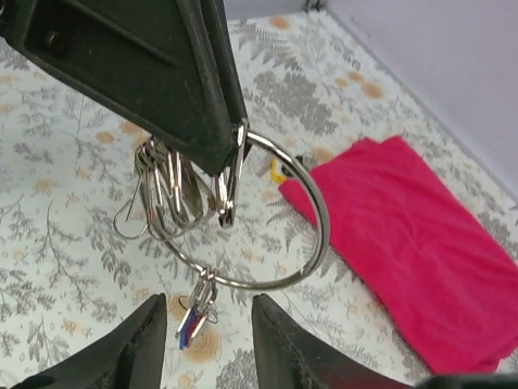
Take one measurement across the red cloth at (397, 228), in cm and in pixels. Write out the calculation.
Physical span ≈ 30.3 cm
Edge pixels: (333, 160), (512, 350)
Span in the image = √((512 − 333)² + (350 − 160)²) = 261 px
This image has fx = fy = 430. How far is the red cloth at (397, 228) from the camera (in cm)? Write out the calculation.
Distance = focal length × physical span / span in the image = 430 × 30.3 / 261 = 49.9 cm
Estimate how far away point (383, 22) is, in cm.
75.3
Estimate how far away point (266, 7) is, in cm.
82.6
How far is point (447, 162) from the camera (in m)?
0.635
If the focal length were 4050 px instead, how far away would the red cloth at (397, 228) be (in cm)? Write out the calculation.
Distance = focal length × physical span / span in the image = 4050 × 30.3 / 261 = 470.2 cm
